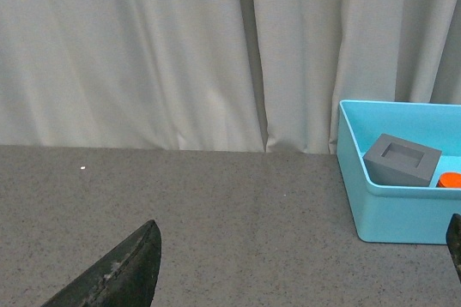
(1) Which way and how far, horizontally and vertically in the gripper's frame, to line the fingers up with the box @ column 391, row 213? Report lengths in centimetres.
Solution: In the tool frame, pointing the fingers straight at the box @ column 391, row 213 calls for a shift of 14.1 cm to the right and 19.2 cm down.
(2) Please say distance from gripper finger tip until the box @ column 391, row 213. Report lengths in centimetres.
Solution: The distance from the fingertips to the box @ column 391, row 213 is 34.7 cm.
